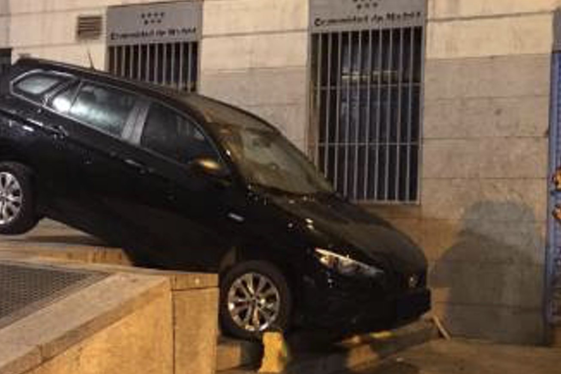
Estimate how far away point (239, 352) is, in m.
7.574
